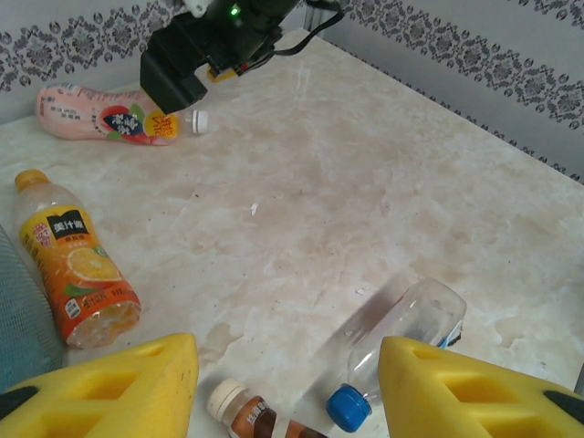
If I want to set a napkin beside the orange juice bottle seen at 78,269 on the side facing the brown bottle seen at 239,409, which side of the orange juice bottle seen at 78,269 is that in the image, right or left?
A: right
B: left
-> A: right
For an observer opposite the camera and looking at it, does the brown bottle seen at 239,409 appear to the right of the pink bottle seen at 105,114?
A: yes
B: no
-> B: no
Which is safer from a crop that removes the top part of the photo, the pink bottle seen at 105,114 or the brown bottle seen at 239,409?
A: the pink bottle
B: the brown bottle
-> B: the brown bottle
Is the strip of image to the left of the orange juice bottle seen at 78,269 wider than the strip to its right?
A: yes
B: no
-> B: no
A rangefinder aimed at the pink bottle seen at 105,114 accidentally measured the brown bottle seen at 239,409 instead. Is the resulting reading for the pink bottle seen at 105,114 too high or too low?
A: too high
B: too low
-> B: too low
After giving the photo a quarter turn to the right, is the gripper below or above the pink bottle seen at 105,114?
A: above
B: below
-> B: below
